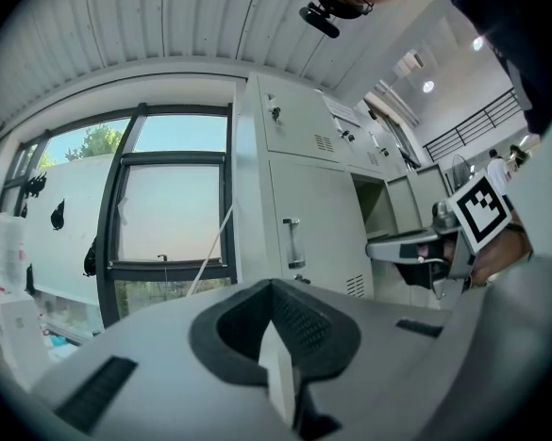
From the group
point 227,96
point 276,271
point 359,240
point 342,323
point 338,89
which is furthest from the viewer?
point 338,89

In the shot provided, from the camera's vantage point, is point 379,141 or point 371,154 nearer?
point 371,154

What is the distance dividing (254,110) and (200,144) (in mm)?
958

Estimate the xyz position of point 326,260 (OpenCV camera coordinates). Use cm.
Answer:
(11.8, 9.5, 32.4)

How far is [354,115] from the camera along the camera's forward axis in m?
0.590

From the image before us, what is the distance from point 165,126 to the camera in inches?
37.70

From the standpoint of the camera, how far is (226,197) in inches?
38.11

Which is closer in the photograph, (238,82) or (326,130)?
(326,130)

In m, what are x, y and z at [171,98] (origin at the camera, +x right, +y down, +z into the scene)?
(-0.992, -1.160, 0.879)

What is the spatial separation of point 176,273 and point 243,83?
164.3cm

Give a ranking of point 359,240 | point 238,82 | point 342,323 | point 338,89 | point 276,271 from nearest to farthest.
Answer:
point 342,323 → point 276,271 → point 359,240 → point 238,82 → point 338,89

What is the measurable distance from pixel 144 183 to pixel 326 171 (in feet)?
3.944

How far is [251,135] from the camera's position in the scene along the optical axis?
375mm

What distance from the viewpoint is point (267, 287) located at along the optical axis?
10.1cm

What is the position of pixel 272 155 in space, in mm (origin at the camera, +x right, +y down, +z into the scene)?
(-9, -162, 336)

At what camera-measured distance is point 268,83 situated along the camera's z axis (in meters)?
0.415

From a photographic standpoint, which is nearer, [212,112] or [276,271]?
[276,271]

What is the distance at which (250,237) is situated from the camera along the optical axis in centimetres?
41.6

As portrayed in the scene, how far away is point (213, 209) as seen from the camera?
96.3 centimetres

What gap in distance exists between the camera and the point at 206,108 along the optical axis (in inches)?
42.91

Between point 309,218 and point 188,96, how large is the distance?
159.1 cm

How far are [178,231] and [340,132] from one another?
42.18 inches
